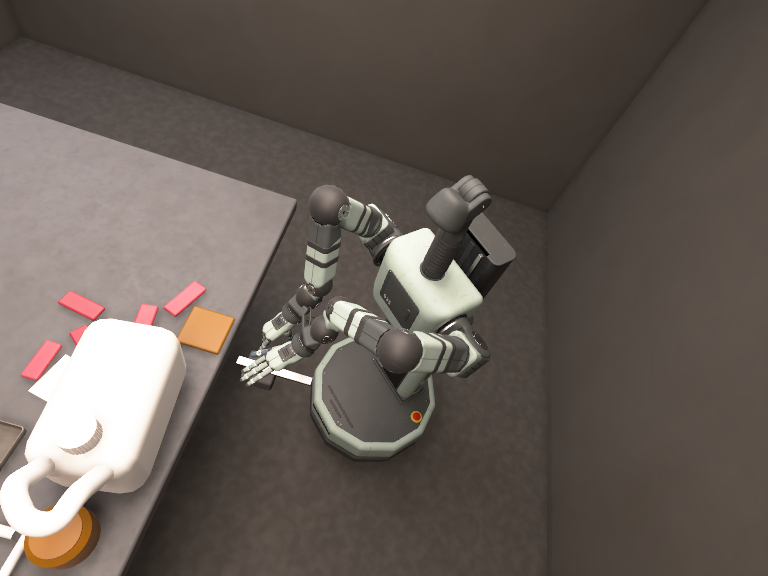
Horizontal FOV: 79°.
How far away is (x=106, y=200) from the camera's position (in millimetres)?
1568

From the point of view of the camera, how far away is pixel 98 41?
2868 millimetres

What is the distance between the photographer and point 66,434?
908 mm

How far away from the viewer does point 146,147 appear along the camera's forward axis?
268.5 cm

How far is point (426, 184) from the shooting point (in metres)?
3.065

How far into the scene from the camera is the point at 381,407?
1.889 meters

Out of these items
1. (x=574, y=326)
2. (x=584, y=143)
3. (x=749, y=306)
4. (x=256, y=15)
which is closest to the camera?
(x=749, y=306)

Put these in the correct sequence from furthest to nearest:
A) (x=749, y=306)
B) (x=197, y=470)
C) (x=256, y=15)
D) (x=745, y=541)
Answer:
(x=256, y=15) → (x=197, y=470) → (x=749, y=306) → (x=745, y=541)

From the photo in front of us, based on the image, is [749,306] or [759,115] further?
[759,115]

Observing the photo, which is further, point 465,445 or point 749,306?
point 465,445

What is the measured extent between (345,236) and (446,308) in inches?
62.81

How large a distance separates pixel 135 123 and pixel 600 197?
270.1 cm

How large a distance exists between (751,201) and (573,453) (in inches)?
46.18

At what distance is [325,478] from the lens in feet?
6.314

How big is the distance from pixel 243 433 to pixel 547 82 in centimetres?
231.8

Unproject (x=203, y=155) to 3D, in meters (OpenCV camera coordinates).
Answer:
(-1.069, -0.784, 2.752)

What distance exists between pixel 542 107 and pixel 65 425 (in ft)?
8.563

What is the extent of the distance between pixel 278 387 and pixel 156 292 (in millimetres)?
823

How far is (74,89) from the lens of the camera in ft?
9.204

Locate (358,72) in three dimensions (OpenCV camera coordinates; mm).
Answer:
(-147, -1239, 2673)

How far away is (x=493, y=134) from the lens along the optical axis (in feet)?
9.202

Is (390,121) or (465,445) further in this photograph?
(390,121)

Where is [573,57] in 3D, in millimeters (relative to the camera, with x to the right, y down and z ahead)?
(965, -1173, 2367)
